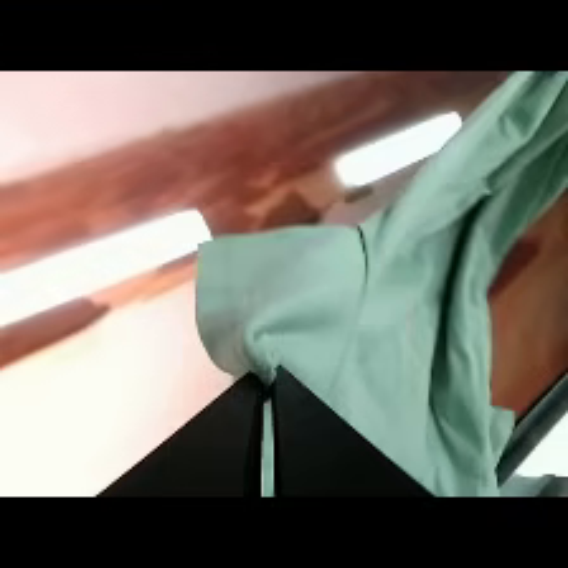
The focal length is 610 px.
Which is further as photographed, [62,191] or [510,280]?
[510,280]

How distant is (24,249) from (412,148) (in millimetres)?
472

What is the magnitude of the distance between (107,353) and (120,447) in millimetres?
75

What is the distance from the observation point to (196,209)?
1.865 ft

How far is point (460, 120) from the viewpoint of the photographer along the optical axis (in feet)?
2.614

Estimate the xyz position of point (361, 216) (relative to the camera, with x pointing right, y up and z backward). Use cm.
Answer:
(10.6, 8.5, -66.8)

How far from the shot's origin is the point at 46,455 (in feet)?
1.476

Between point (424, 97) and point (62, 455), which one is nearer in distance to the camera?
point (62, 455)

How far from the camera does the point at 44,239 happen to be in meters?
0.489

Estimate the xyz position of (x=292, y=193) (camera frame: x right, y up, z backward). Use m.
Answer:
(0.029, 0.104, -0.630)

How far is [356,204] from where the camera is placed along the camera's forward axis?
674 mm

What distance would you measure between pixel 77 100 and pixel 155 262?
0.155m

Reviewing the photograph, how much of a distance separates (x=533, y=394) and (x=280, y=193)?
41.2 centimetres

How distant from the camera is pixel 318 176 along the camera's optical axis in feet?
2.153

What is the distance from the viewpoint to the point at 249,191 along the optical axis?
60.2cm

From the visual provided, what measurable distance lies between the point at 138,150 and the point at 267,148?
0.461 feet

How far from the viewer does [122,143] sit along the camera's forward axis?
21.34 inches

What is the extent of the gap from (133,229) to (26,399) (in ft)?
0.549

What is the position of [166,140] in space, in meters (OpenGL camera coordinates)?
(-0.092, 0.143, -0.567)

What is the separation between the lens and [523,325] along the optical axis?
77.0 cm

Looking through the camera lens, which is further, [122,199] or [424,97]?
[424,97]
